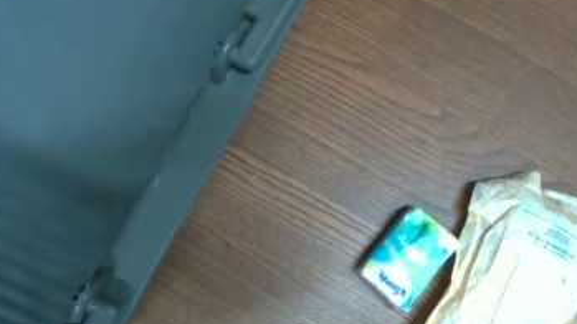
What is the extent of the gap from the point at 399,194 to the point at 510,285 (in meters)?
0.12

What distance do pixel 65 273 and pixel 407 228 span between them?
0.876 ft

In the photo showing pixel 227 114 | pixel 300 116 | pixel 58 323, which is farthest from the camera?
pixel 300 116

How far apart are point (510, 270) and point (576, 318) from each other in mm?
72

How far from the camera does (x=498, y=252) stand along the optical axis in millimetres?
423

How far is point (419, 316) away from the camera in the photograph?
44.8cm

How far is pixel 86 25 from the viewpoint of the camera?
1.484 ft

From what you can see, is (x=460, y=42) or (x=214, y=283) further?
(x=460, y=42)

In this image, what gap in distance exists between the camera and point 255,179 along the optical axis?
46.6 centimetres

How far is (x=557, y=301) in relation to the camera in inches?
16.45

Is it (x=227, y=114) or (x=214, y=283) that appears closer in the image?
(x=227, y=114)

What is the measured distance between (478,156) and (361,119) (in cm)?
11.2

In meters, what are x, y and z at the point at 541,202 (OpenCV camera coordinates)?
(0.216, 0.035, 0.434)

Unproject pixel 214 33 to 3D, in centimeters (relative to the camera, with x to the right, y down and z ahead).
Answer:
(-5.9, -10.6, 45.7)

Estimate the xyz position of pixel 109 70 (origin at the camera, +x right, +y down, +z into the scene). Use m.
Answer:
(-0.140, -0.073, 0.450)

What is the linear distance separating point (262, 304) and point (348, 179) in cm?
12.8

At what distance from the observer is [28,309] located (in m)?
0.43

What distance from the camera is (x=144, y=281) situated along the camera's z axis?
185mm

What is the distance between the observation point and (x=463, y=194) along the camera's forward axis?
46.6 centimetres

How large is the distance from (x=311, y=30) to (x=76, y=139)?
0.704ft

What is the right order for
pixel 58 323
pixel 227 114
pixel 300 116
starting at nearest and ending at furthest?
pixel 227 114 → pixel 58 323 → pixel 300 116

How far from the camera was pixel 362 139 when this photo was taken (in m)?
0.47

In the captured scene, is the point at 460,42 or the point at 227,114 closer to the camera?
the point at 227,114
